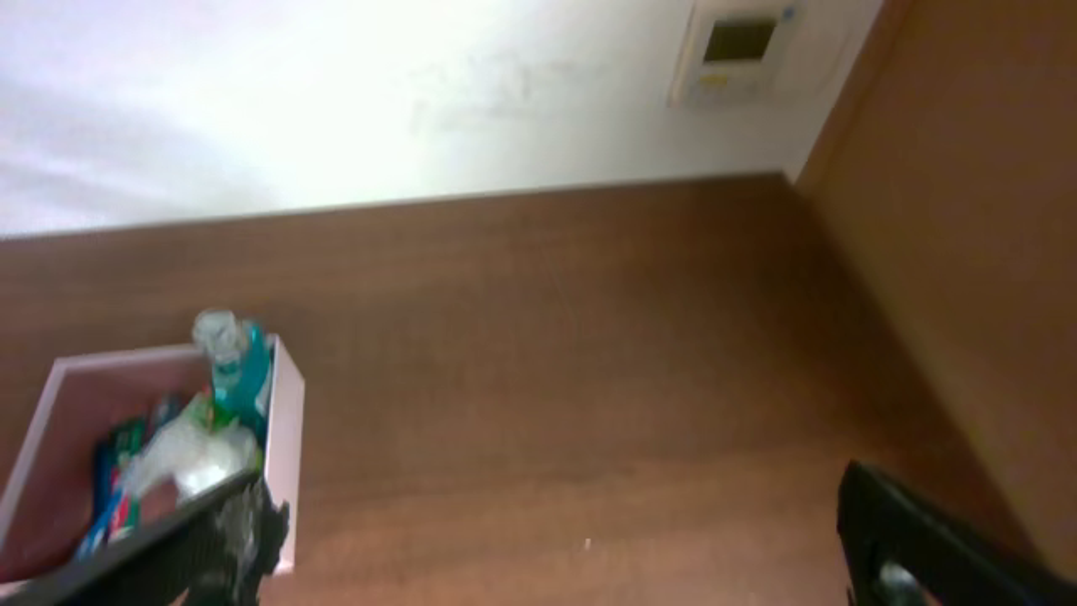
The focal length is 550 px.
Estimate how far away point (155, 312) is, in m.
0.63
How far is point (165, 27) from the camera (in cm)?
53.4
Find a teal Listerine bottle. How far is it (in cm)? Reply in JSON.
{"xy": [229, 337], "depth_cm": 42.4}
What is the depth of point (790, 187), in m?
0.84
